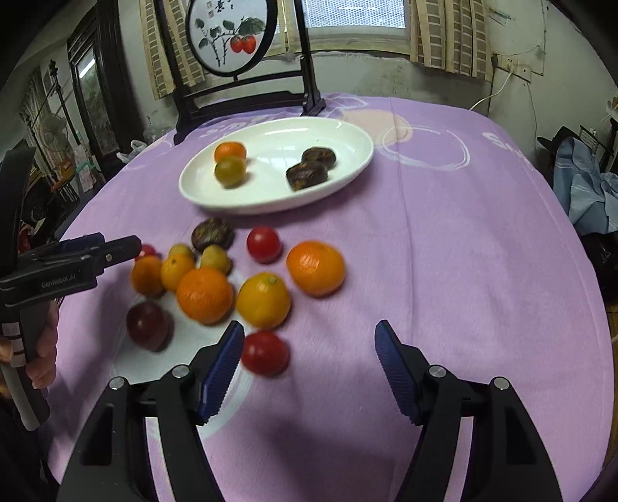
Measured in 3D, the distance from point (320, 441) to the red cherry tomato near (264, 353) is 7 centimetres.
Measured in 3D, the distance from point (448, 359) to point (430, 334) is 2 centimetres.
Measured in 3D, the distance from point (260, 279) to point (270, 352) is 5 centimetres.
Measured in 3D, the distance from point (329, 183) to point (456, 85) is 102 centimetres.
